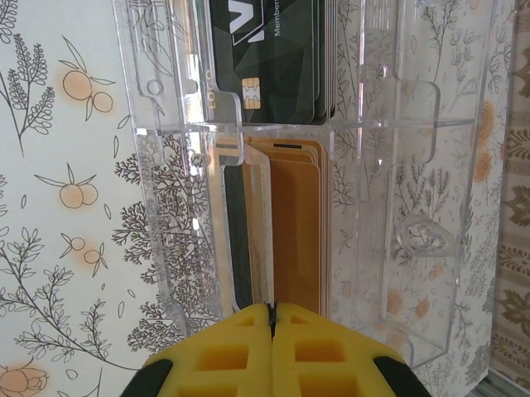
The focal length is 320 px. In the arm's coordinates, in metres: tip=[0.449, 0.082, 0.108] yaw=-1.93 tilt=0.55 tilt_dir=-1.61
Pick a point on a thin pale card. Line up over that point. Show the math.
Thin pale card: at (263, 232)
Spot straight below the gripper: (180, 226)
Error right in the picture ≈ 0.017 m
Error up in the picture ≈ 0.012 m
Picture right, in the arm's axes = (cos(yaw), sin(yaw)) = (cos(-1.93), sin(-1.93)) = (-0.352, -0.936)
Picture up, in the arm's axes = (-sin(yaw), cos(yaw)) = (0.936, -0.352)
Move = error right * picture right + error up * picture up = 0.017 * (-0.352, -0.936) + 0.012 * (0.936, -0.352) = (0.005, -0.020) m
New position = tip + move = (0.449, 0.082) + (0.005, -0.020) = (0.454, 0.062) m
Distance to move = sqrt(0.005^2 + (-0.020)^2) = 0.021 m
Lined up already (within 0.02 m)? 0.021 >= 0.02, so no
